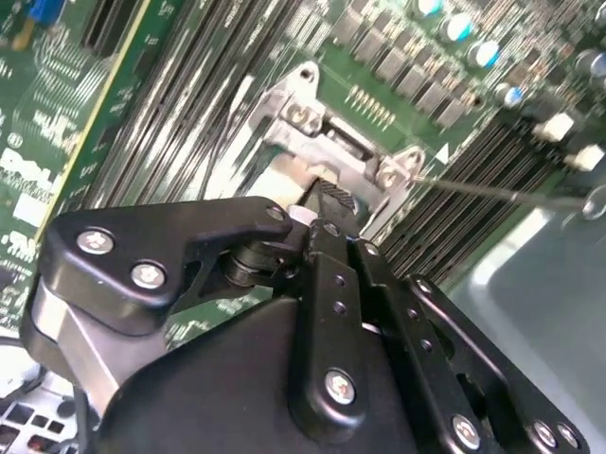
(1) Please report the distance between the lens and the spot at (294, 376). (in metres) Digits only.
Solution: 0.068
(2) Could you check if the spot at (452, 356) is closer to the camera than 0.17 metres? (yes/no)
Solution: Yes
